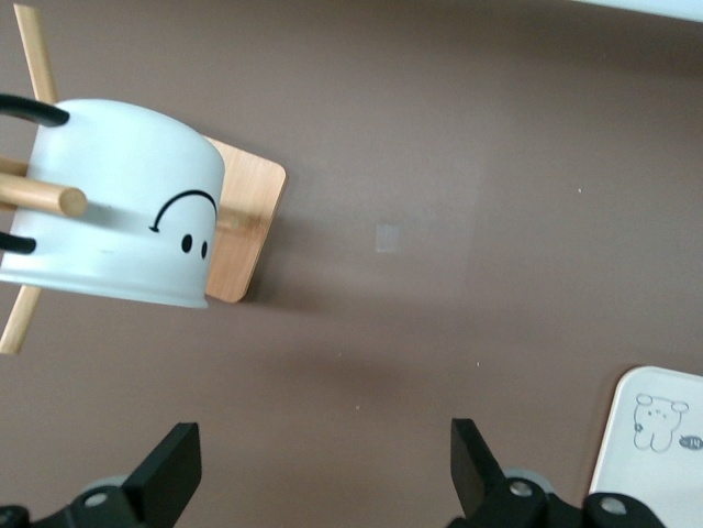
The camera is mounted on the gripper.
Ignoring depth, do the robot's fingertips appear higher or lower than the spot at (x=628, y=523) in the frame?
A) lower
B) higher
B
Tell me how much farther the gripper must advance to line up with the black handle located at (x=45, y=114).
2.3 cm
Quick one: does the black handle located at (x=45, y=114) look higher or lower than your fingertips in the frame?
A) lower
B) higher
B
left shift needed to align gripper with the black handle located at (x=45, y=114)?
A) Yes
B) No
A
